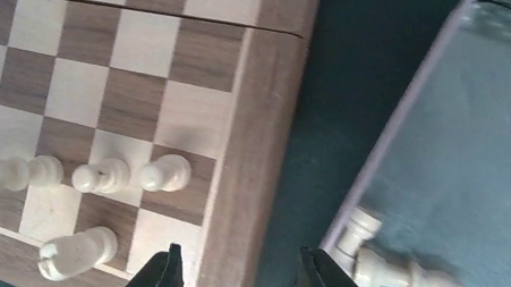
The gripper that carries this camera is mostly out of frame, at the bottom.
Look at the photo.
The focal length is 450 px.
- fingertip-to-pawn located at (169, 172) lateral offset: 27 mm left
- depth to the pawn located at (169, 172): 176 mm
